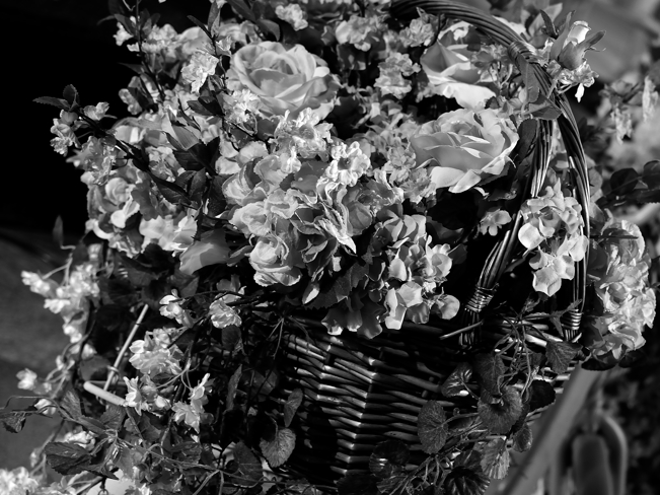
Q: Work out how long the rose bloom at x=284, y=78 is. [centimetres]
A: 8.6 centimetres
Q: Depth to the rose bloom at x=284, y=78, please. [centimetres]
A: 92.9 centimetres
